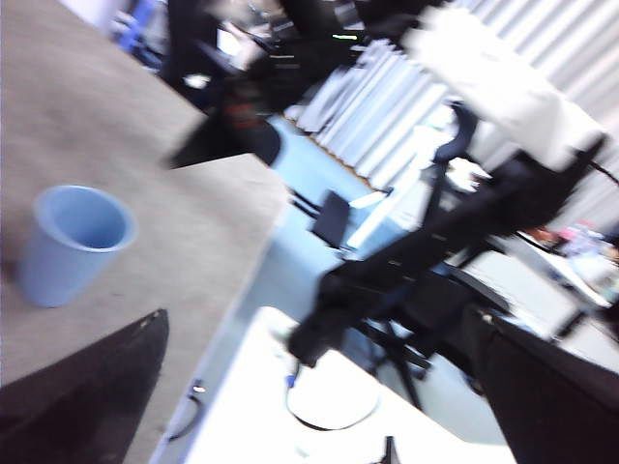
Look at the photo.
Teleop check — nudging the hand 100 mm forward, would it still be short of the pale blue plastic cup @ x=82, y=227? Yes
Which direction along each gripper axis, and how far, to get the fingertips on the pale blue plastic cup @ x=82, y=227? 238 mm left; 81 mm down; 308 mm forward
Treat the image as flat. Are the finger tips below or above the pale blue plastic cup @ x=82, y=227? Below
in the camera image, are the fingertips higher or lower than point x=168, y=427 Higher
